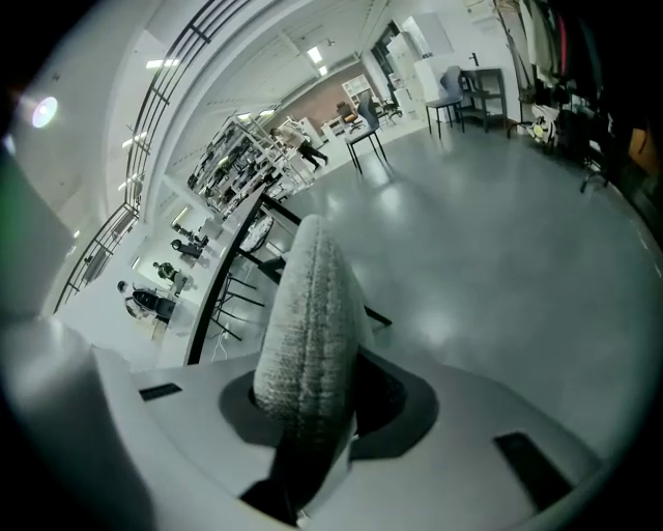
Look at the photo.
camera range to pixel (359, 177) (feet)	6.8
closer to camera (pixel (237, 138) vs pixel (395, 130))	pixel (237, 138)
depth gap pixel (236, 300) vs pixel (368, 269) (feet)	2.6
depth reading for pixel (333, 201) (feet)	6.7
pixel (215, 152) depth estimate (feet)	6.9
pixel (395, 130) to pixel (333, 201) dist (feet)	8.1
Distance (pixel (215, 152), pixel (359, 177)) (feet)	8.6
